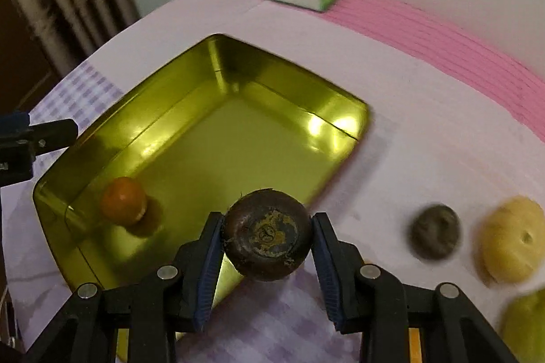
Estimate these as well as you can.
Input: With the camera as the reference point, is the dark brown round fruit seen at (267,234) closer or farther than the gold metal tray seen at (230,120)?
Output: closer
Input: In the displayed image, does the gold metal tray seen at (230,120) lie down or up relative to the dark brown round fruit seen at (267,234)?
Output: up
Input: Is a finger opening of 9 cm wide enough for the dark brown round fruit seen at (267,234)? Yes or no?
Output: yes
